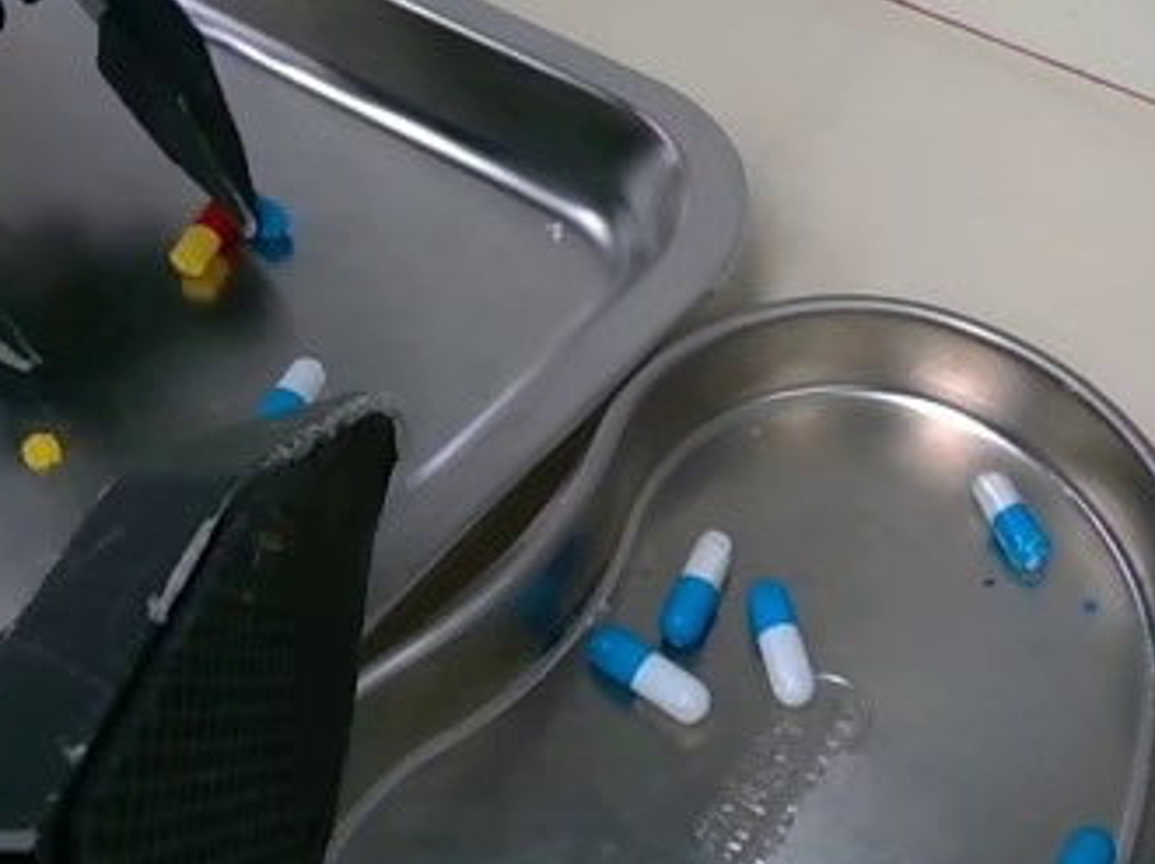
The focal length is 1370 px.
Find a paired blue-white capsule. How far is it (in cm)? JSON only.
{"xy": [1016, 536], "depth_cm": 23.9}
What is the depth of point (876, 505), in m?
0.248
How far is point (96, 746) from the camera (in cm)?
5.9
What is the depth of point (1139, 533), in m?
0.232
